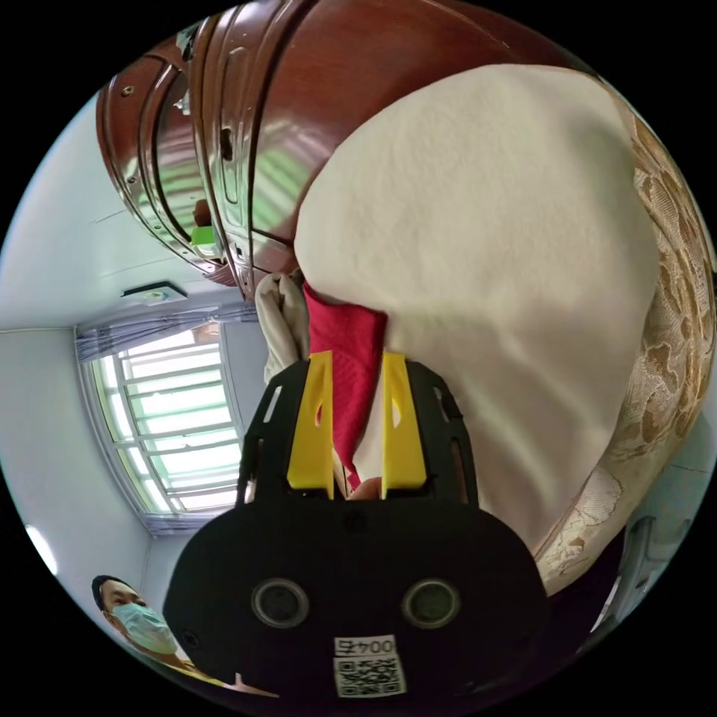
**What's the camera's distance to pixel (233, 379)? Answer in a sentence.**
From where the picture was taken, pixel (233, 379) is about 78.5 inches away.

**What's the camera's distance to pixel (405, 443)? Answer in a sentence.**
From where the picture was taken, pixel (405, 443) is about 2.9 inches away.

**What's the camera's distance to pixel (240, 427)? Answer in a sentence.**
From where the picture was taken, pixel (240, 427) is about 80.8 inches away.

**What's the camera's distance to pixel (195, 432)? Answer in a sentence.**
From where the picture was taken, pixel (195, 432) is about 73.5 inches away.

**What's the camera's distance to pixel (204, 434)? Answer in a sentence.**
From where the picture was taken, pixel (204, 434) is about 76.2 inches away.

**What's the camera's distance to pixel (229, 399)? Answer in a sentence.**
From where the picture was taken, pixel (229, 399) is about 79.2 inches away.

